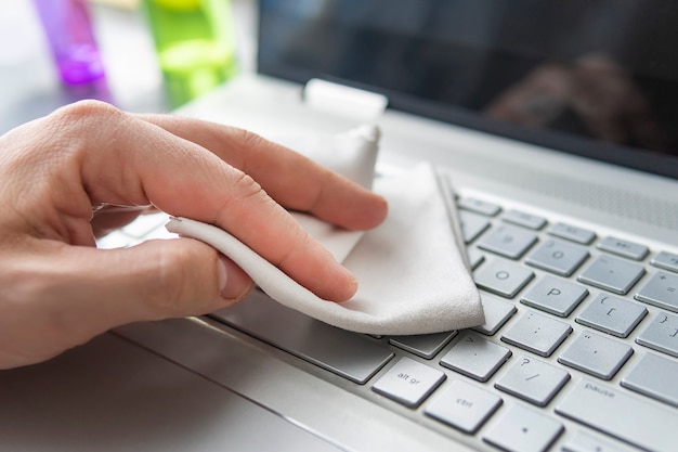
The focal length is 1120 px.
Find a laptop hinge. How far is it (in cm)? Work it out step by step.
Position in the image: (343, 100)
Edge pixels: (303, 91), (385, 108)
Size in pixels = √((385 − 303)² + (108 − 91)²) = 84 px
Real size ≈ 3.4 cm
Depth = focal length × real size ÷ size in pixels = 1120 × 3.4 ÷ 84 = 45.3 cm
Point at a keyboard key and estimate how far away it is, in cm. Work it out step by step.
Position in the image: (308, 338)
Edge pixels: (221, 310), (381, 366)
Size in pixels = √((381 − 221)² + (366 − 310)²) = 170 px
Real size ≈ 4.9 cm
Depth = focal length × real size ÷ size in pixels = 1120 × 4.9 ÷ 170 = 32.3 cm
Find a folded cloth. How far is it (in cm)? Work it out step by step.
Position in the image: (377, 259)
Edge pixels: (167, 227), (468, 270)
Size in pixels = √((468 − 167)² + (270 − 227)²) = 304 px
Real size ≈ 9.1 cm
Depth = focal length × real size ÷ size in pixels = 1120 × 9.1 ÷ 304 = 33.5 cm
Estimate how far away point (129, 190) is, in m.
0.319
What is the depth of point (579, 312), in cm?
32.9
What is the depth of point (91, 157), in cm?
31.5
